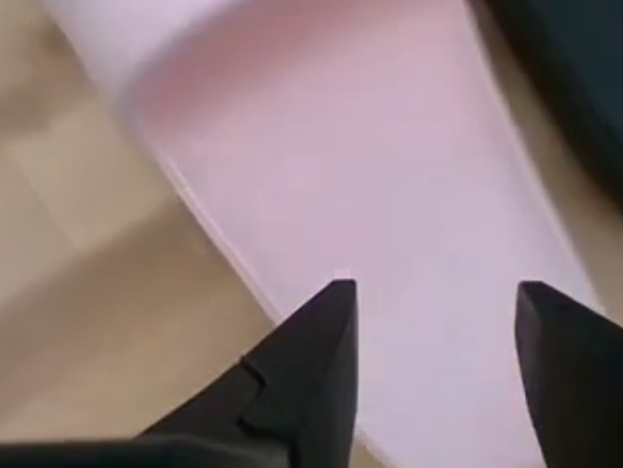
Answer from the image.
The distance separating the spot at pixel column 528, row 214 and the outer pink slide at column 323, row 138 is roughly 0.07 m.
The distance separating the spot at pixel column 349, row 68 and the spot at pixel column 54, row 407 is roughly 0.12 m.
The distance separating the spot at pixel column 311, row 206 and the spot at pixel column 12, row 76 is roughly 0.09 m.
The distance separating the spot at pixel column 138, row 295 and the spot at pixel column 389, row 122 is roughly 0.08 m.
Seen from the camera, the spot at pixel column 12, row 76 lies at a depth of 0.18 m.
The picture puts the spot at pixel column 311, row 206 at a depth of 0.18 m.
By my estimate, the outer pink slide at column 323, row 138 is 0.18 m from the camera.
Looking through the camera, the spot at pixel column 389, row 122 is about 0.18 m away.
